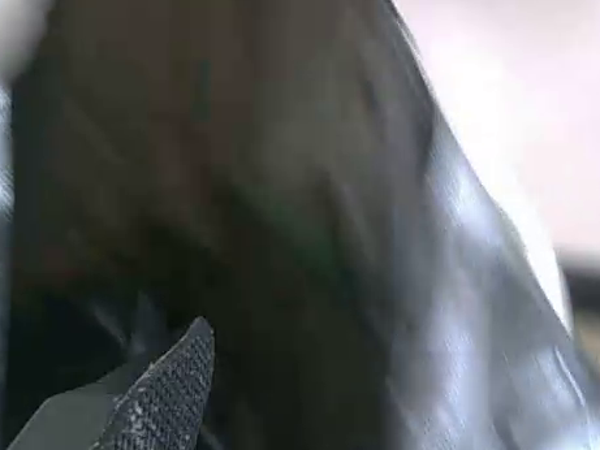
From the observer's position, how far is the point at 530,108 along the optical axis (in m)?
0.574

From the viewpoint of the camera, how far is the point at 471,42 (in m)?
0.576

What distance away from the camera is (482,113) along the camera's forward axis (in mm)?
599

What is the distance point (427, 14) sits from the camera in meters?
0.585

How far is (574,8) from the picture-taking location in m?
0.521
